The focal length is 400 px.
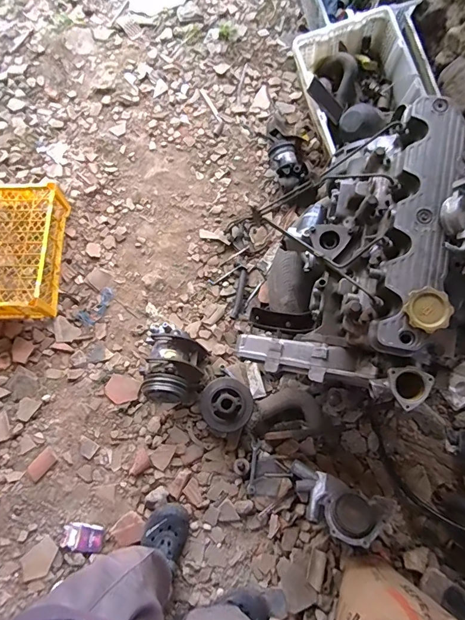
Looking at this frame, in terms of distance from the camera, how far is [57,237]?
1350 millimetres

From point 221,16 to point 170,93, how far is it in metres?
0.450

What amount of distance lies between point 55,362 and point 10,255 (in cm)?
37.0

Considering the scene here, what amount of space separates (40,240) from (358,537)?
1255 mm

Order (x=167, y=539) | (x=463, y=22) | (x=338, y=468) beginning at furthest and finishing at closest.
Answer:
(x=463, y=22), (x=338, y=468), (x=167, y=539)

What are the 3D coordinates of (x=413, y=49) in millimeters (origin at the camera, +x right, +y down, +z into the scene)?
(607, -875, 1334)

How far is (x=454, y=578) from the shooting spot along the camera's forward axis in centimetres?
105.1

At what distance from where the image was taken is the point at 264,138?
1.520 meters

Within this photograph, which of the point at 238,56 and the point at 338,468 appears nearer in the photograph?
the point at 338,468

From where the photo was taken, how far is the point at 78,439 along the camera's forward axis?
120.7 cm

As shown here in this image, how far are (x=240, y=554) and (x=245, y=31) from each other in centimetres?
195.8

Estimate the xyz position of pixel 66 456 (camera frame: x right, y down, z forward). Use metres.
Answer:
(-0.497, 0.439, 1.192)

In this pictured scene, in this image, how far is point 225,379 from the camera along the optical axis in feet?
3.902

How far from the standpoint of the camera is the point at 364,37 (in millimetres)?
1432

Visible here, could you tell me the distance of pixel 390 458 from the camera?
45.66 inches

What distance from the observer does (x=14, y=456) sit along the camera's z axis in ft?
3.958

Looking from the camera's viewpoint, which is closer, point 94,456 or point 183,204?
point 94,456

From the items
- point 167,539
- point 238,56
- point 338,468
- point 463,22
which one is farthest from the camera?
point 238,56

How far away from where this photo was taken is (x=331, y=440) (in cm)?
117.4

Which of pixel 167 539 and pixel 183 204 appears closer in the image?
pixel 167 539

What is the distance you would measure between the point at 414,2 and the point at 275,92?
54.2cm

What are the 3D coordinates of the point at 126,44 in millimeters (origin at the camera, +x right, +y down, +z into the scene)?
(-449, -1123, 1674)

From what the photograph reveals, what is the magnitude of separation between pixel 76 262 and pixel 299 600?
4.037 ft
